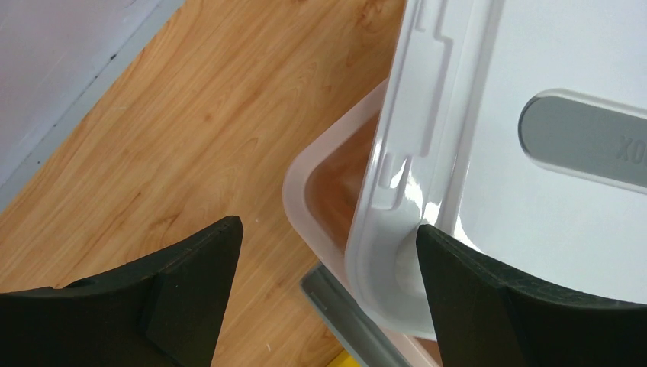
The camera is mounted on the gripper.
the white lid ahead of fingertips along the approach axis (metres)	0.016
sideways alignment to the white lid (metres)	0.104 to the right
